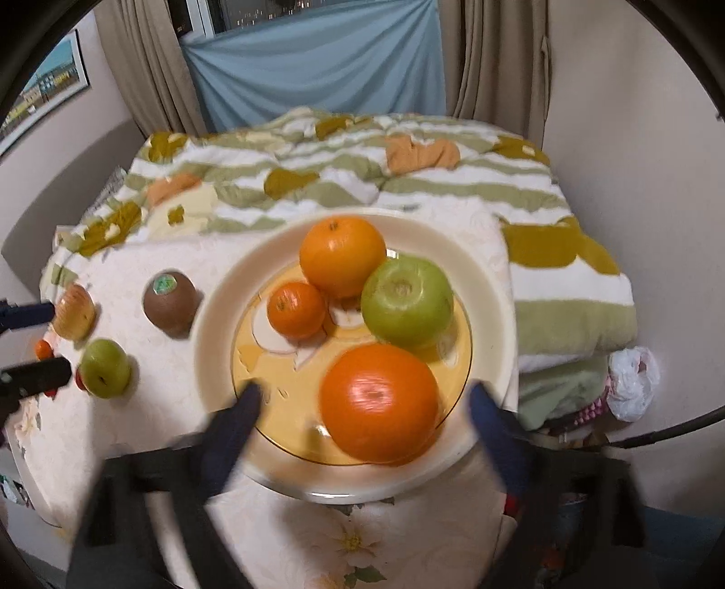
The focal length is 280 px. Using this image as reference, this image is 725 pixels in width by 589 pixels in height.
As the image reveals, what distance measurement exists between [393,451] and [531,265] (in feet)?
1.12

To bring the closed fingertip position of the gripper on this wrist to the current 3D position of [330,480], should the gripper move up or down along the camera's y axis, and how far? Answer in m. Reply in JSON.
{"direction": "down", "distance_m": 0.046}

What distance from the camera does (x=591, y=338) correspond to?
11.22 inches

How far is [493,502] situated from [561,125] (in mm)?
1147

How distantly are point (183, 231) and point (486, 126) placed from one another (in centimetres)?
112.3

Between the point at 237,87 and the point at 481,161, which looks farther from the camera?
the point at 237,87

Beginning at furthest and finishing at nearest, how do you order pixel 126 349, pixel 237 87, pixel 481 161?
pixel 237 87
pixel 481 161
pixel 126 349

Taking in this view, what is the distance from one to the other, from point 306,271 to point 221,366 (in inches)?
3.40

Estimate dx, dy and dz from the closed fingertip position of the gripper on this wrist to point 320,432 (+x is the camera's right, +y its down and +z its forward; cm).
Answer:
(-2.6, 3.3, 1.7)

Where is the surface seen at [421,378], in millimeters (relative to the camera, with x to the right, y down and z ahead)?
(25, 29, 114)

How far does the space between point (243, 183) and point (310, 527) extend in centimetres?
77.8

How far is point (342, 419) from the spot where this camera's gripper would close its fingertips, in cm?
2.5

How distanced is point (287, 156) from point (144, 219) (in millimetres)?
560

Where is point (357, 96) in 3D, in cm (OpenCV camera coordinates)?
(-2.9, -104.7, 107.2)

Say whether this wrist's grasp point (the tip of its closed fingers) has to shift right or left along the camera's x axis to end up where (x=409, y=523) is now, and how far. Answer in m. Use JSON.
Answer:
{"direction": "right", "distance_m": 0.024}

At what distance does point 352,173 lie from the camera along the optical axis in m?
0.57

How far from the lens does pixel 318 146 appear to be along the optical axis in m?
0.82

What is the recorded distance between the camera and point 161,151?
2.534ft

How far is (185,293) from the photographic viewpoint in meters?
0.19

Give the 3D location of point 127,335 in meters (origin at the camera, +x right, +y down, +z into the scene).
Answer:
(-0.249, 0.027, 0.214)

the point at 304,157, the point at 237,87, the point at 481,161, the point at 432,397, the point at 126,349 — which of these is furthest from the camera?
the point at 237,87

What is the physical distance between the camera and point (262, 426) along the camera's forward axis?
151mm

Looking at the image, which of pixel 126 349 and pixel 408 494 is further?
pixel 126 349

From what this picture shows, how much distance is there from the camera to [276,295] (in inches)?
6.50

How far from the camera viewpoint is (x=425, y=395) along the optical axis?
110 mm

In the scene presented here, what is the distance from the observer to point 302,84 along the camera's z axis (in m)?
1.03

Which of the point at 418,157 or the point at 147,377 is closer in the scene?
the point at 147,377
